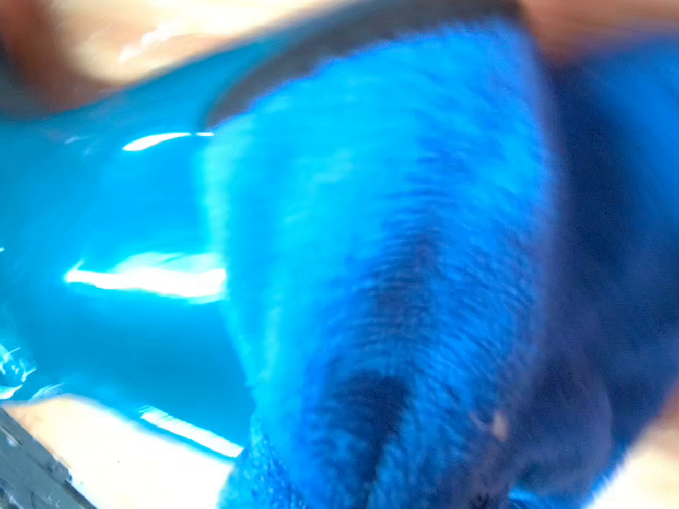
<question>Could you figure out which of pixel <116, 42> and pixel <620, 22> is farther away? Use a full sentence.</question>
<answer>Of pixel <116, 42> and pixel <620, 22>, the one sitting further away is pixel <116, 42>.</answer>
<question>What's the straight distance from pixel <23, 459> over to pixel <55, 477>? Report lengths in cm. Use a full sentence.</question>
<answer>The estimated distance from pixel <55, 477> to pixel <23, 459> is 4.1 cm.</answer>
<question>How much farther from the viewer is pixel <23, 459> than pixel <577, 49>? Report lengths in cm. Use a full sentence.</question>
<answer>Along the optical axis, pixel <23, 459> is offset behind pixel <577, 49> by 21.1 cm.</answer>
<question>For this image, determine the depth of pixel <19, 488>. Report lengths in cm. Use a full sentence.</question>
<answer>The camera sees pixel <19, 488> at a depth of 31.5 cm.</answer>
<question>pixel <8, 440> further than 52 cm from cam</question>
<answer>no</answer>
